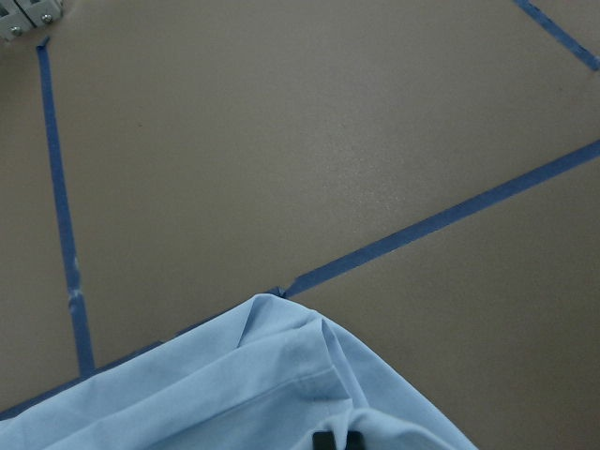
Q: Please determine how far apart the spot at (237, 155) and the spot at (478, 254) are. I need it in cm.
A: 18.2
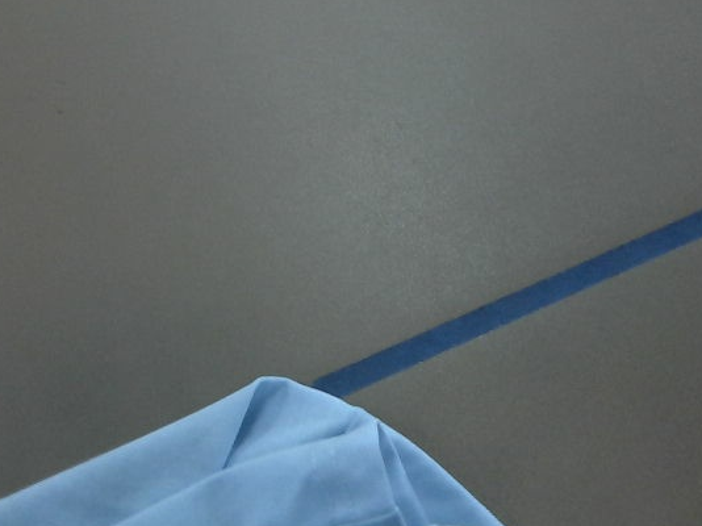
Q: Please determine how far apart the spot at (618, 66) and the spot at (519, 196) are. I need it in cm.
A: 8.9
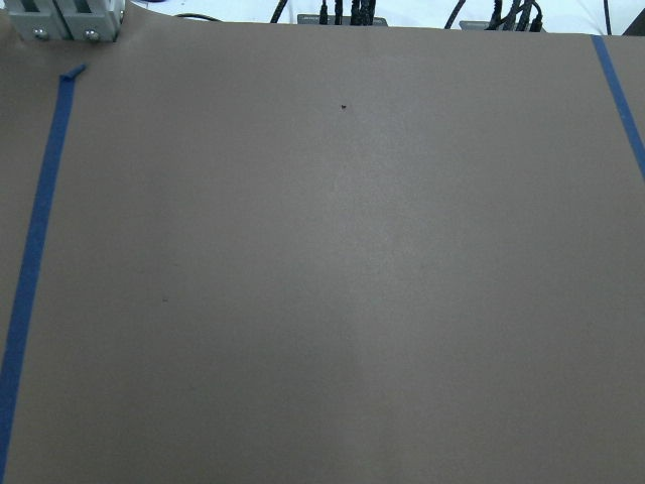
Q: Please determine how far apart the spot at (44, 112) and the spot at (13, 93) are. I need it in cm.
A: 2.7
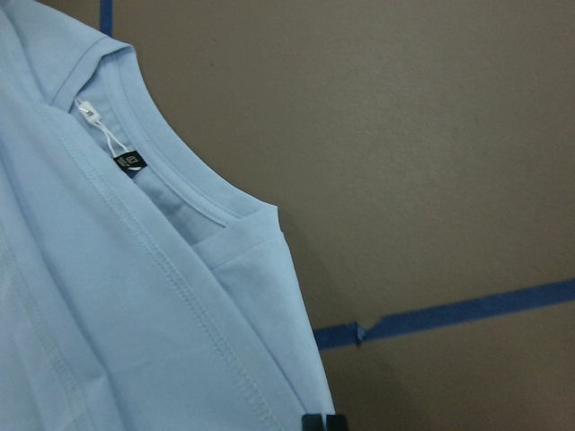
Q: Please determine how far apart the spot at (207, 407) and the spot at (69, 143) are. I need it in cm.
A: 17.7
